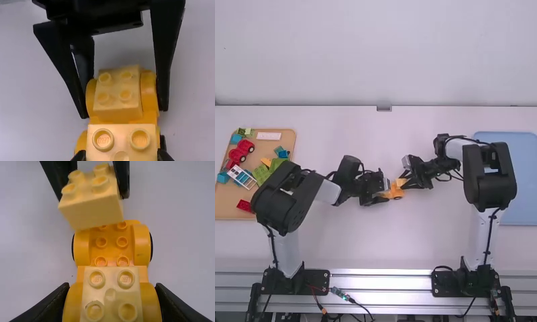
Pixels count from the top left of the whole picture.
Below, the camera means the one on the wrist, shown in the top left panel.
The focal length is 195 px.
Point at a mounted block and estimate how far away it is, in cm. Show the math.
Position in the image: (116, 92)
Opposite edges: (94, 94), (140, 93)
Apparent size = sqrt((140 - 94)^2 + (94 - 93)^2) = 46 px
True size ≈ 2.9 cm
Distance = focal length * true size / apparent size = 195 * 2.9 / 46 = 12.3 cm
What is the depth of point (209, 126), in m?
0.15
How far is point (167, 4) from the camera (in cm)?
11.1
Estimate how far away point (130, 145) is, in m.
0.09
